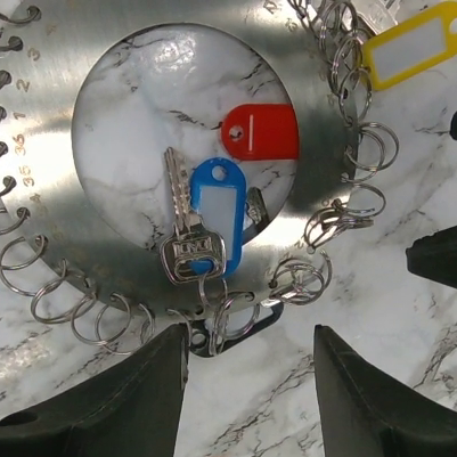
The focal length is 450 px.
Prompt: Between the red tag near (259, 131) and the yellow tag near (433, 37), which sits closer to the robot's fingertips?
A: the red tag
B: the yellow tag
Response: A: the red tag

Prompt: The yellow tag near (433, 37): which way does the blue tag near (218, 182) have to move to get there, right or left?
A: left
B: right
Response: B: right

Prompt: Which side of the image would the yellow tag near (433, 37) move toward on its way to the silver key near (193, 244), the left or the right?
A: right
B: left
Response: B: left

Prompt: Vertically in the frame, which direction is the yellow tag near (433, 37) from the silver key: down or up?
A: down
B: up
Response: B: up

